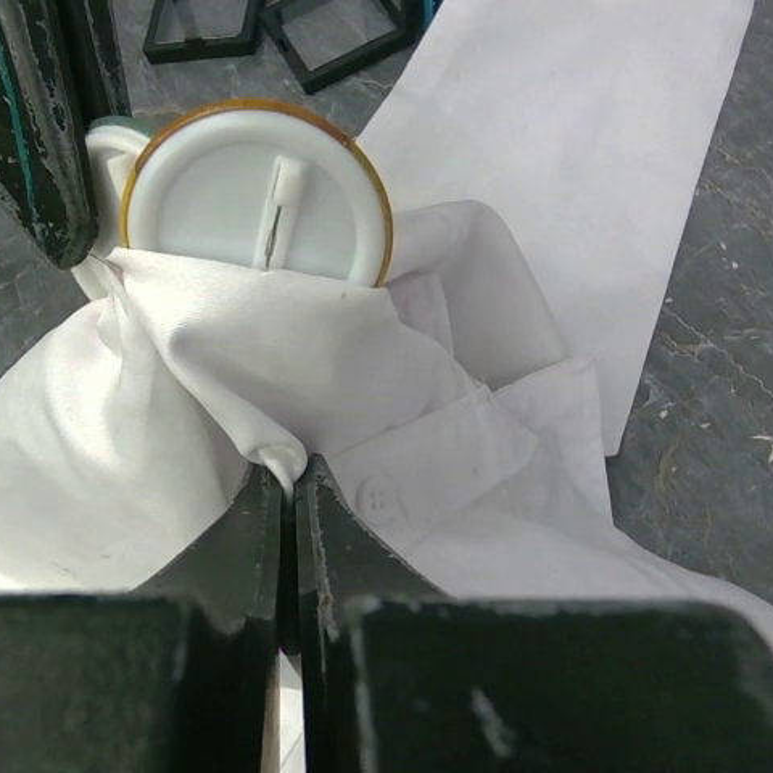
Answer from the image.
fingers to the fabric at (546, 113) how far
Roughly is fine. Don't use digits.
twenty-nine centimetres

